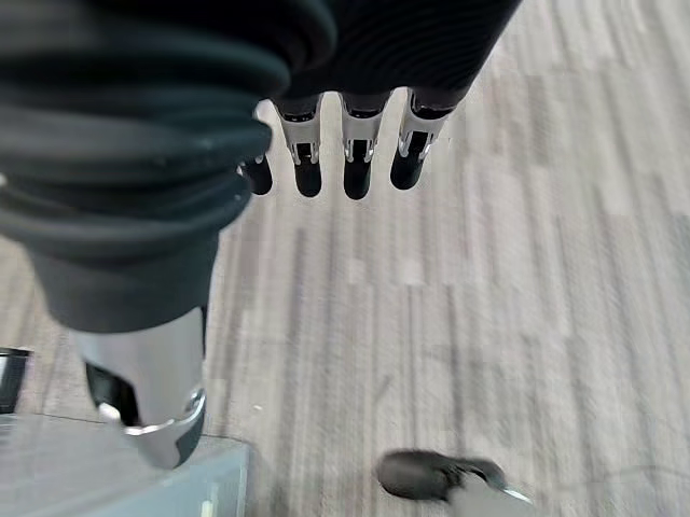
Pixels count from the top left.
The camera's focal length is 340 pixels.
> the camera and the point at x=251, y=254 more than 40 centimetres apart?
yes
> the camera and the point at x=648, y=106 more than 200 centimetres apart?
no
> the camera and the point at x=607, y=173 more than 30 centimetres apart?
yes
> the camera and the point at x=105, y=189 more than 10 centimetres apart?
no
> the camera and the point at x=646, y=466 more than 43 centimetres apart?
yes
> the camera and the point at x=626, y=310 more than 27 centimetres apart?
yes
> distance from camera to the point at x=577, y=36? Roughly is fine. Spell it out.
seventy-nine centimetres
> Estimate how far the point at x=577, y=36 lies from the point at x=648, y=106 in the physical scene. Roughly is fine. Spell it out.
twenty-three centimetres
